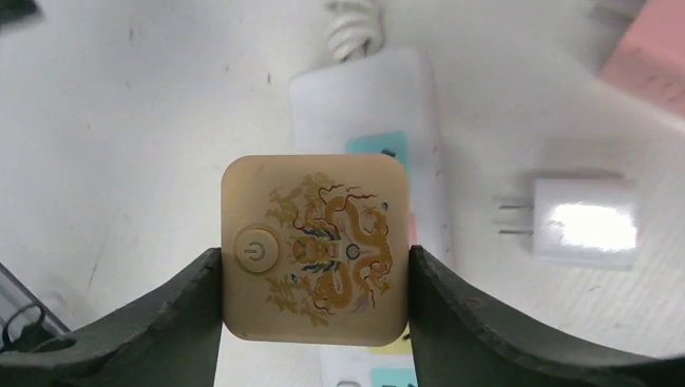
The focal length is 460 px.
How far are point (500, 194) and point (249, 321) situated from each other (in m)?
0.17

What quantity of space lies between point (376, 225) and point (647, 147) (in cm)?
17.6

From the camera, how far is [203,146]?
0.33 m

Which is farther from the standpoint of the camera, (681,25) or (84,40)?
(84,40)

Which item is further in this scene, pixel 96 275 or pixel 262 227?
pixel 96 275

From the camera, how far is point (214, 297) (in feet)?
0.39

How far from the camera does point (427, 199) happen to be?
0.24 meters

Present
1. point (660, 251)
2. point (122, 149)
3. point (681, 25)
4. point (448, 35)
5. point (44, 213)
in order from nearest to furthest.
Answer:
point (681, 25) < point (660, 251) < point (448, 35) < point (122, 149) < point (44, 213)

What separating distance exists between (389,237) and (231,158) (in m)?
0.21

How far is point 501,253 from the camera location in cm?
25.4

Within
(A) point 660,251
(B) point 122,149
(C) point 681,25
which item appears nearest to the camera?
(C) point 681,25

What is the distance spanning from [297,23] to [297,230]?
0.21 metres

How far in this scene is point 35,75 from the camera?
0.40m

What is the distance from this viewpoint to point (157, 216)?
13.57 inches

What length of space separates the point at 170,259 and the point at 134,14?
7.68 inches

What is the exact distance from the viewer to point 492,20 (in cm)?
25.4

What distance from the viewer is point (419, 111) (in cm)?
24.0

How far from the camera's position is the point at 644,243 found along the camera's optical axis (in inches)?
9.05

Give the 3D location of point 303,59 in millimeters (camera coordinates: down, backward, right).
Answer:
(-87, -296, -26)

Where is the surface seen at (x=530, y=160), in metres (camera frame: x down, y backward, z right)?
(-0.018, -0.248, 0.100)

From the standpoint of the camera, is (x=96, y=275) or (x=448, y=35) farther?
(x=96, y=275)

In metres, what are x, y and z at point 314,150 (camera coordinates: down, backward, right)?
(-0.025, -0.262, -0.017)

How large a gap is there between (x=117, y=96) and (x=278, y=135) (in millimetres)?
154
